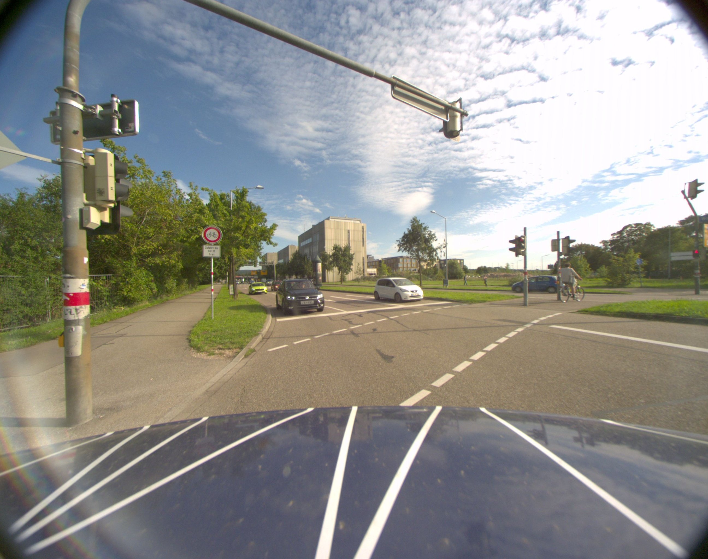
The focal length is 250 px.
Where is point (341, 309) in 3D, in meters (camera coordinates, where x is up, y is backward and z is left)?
(-1.46, -13.40, 0.76)

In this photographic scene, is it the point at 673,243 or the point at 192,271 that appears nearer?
the point at 192,271

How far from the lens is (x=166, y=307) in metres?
15.6

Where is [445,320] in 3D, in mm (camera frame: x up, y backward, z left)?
(-1383, -9090, -3314)

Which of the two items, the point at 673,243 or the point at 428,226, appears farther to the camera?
the point at 673,243

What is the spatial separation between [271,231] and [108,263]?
368 inches

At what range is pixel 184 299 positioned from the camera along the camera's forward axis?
72.6 feet

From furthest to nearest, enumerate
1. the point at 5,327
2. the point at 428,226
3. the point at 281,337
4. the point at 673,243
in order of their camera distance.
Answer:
the point at 673,243, the point at 428,226, the point at 5,327, the point at 281,337

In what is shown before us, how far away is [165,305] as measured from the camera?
16.7 m

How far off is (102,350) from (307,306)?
6.37m

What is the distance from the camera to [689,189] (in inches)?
507

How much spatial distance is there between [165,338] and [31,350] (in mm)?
2625

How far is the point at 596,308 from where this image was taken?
10.4m

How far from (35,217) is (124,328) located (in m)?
5.68

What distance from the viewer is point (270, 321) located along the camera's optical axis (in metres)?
9.94

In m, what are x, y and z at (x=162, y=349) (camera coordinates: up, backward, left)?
(-1.65, -6.11, 4.74)

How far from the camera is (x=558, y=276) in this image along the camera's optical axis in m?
12.4

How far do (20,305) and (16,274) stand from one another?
1.36m

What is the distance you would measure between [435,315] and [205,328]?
8515 mm

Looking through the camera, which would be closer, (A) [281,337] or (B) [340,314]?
(A) [281,337]

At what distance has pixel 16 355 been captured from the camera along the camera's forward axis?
18.5 feet

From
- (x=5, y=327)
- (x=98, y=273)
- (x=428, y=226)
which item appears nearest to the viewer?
(x=5, y=327)

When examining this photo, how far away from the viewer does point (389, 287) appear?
15.3 m
